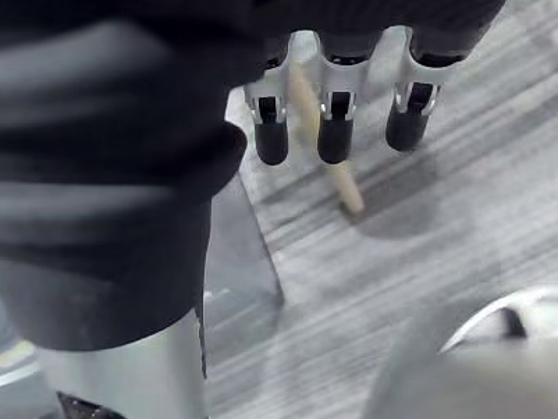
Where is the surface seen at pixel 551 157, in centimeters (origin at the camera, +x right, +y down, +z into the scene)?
(37.8, -7.0, 58.3)

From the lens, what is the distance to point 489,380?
107 mm

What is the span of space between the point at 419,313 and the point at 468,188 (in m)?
0.198

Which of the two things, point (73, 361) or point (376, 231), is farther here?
point (376, 231)

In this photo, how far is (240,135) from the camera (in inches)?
2.51

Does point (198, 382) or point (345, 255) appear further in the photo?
point (345, 255)

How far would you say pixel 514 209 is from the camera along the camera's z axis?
1.895 feet

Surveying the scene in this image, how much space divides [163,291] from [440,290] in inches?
22.75

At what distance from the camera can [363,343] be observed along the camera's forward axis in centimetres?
58.9

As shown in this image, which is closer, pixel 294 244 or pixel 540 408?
pixel 540 408

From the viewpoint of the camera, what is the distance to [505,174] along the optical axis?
60.0cm

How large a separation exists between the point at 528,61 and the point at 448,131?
15.2 centimetres

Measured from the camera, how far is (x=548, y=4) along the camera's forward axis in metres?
0.669

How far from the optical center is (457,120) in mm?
661

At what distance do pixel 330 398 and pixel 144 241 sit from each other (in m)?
0.594

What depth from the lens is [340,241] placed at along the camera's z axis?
2.180ft

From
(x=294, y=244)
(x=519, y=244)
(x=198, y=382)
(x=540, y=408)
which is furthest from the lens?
(x=294, y=244)

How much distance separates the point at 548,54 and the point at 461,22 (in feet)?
2.307

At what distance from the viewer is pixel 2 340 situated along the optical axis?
0.486 m

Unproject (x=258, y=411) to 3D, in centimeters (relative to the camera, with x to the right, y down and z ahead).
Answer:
(-3.2, 30.7, 61.1)

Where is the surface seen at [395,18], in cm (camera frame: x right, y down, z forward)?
(1.9, -3.0, 7.0)

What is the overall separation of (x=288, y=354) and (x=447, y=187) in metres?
0.348

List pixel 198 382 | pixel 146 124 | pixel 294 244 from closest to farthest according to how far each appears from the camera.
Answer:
pixel 146 124
pixel 198 382
pixel 294 244
